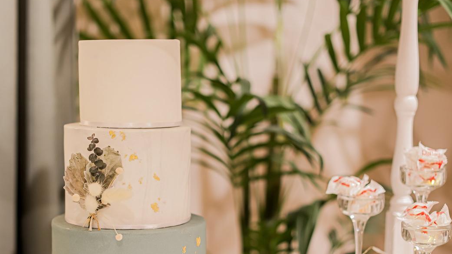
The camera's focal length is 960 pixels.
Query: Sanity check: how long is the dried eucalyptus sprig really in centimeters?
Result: I'd put the dried eucalyptus sprig at 13 centimeters.
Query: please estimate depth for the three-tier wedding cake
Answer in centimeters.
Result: Maybe 133 centimeters.
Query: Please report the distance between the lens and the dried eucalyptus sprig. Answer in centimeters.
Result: 132 centimeters.
